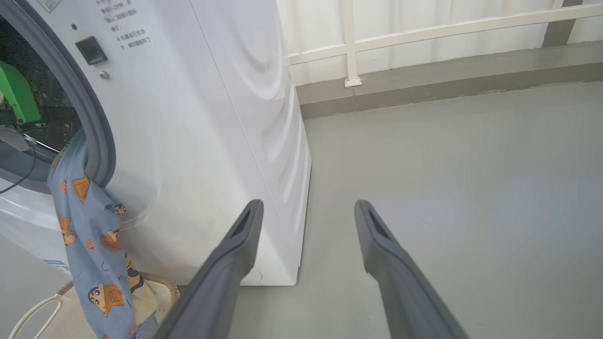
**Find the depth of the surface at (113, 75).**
Approximately 215 millimeters.

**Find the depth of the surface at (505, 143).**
Approximately 617 millimeters.

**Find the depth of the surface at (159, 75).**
Approximately 192 millimeters.

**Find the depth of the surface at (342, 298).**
Approximately 414 millimeters.

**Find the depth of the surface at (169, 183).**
Approximately 276 millimeters.

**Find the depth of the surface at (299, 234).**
Approximately 491 millimeters.

